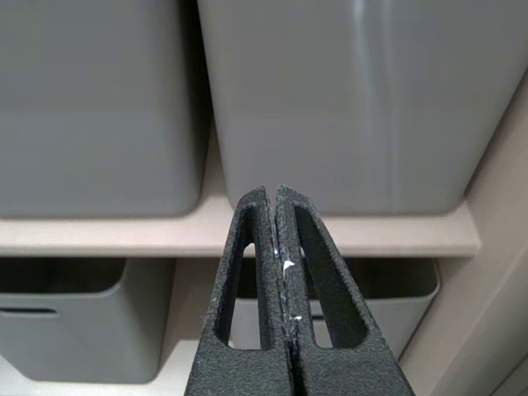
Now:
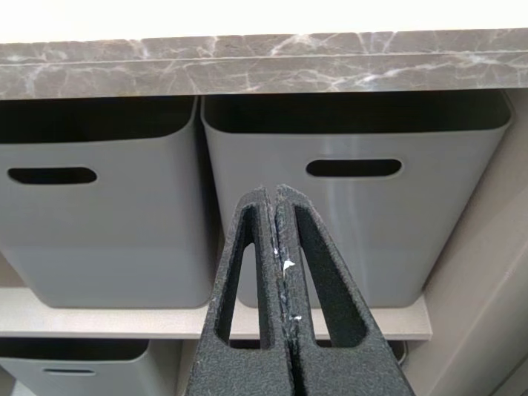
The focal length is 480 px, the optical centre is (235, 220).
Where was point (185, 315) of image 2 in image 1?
[170, 225]
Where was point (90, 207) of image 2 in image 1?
[26, 32]
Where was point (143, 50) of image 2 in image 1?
out of view
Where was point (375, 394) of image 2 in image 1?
on the gripper
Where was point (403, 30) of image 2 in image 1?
out of view
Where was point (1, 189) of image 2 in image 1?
out of view
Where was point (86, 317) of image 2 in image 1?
[40, 230]
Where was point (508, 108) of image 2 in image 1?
out of view
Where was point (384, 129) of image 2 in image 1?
out of view
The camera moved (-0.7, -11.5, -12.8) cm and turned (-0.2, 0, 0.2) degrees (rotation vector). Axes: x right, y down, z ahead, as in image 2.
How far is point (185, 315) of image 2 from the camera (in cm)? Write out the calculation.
In image 1: (170, 225)
Lens distortion: small
Without the rotation = (170, 225) rotated by (0.2, 0, -0.2) degrees = (170, 224)
Parallax in y = 224 - 315 = -91 px
Pixels from centre = 224 - 220 = 4 px
Depth = (focal length * move down - pixels from centre * move ahead) / parallax = (480 * (-11.5) - 4 * (-12.8)) / (-91) = (-5520 - (-51.2)) / (-91) = -5468.8 / (-91) = 60.1 cm
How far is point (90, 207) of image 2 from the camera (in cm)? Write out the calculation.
In image 1: (26, 32)
Lens distortion: small
Without the rotation = (26, 32) rotated by (0.2, 0, -0.2) degrees = (25, 31)
Parallax in y = 31 - 207 = -176 px
Pixels from centre = 31 - 220 = -189 px
Depth = (focal length * move down - pixels from centre * move ahead) / parallax = (480 * (-11.5) - (-189) * (-12.8)) / (-176) = (-5520 - 2419.2) / (-176) = -7939.2 / (-176) = 45.1 cm
